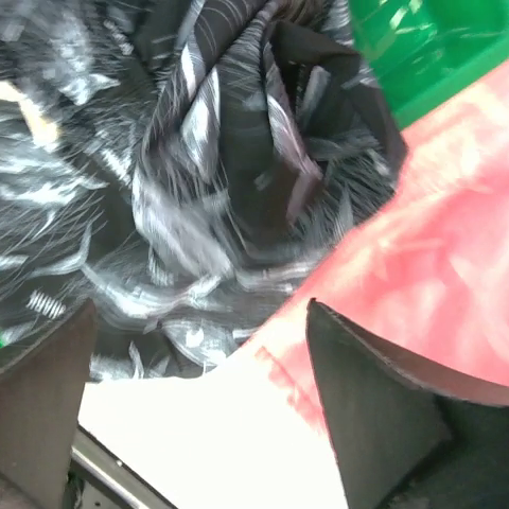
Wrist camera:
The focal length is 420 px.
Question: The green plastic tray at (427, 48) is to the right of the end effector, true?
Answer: Yes.

